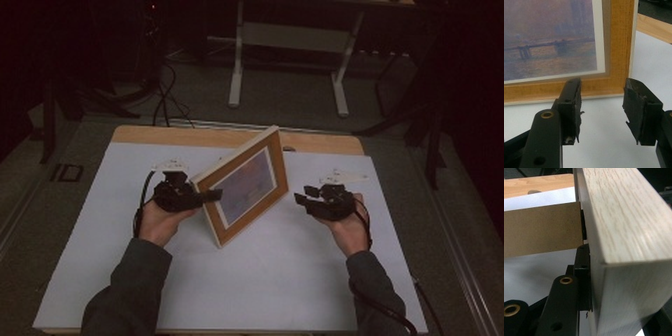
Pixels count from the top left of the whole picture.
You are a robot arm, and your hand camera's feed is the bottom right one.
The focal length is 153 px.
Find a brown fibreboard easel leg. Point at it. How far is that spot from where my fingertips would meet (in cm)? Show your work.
Where the fingertips would meet: at (601, 262), depth ≈ 11.4 cm
Brown fibreboard easel leg: at (522, 234), depth ≈ 18.6 cm
Ahead = object depth - fingertip depth = 18.6 - 11.4 = 7.2 cm
Right of the fingertips ≈ -9.1 cm
Down from the fingertips ≈ -2.9 cm
Straight-line distance = √(ahead² + right² + down²) = √(7.2² + (-9.1)² + (-2.9)²) = 12.0 cm
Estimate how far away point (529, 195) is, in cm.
35.4
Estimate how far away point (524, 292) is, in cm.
20.4
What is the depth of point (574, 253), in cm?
28.7
